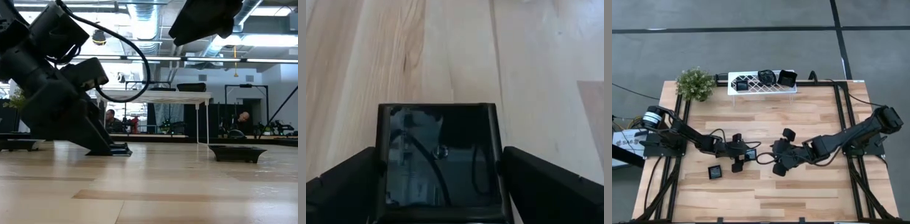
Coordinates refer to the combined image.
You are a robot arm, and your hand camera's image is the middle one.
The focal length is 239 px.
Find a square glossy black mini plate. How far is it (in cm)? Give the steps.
Position in the image: (440, 166)
Edge pixels: (376, 167), (500, 167)
Size in the image = 500 − 376 = 124 px
Actual size ≈ 5.0 cm
Depth = focal length × actual size / size in the image = 239 × 5.0 / 124 = 9.6 cm
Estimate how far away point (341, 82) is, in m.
0.133
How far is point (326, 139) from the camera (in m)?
0.118
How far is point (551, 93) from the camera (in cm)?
12.8
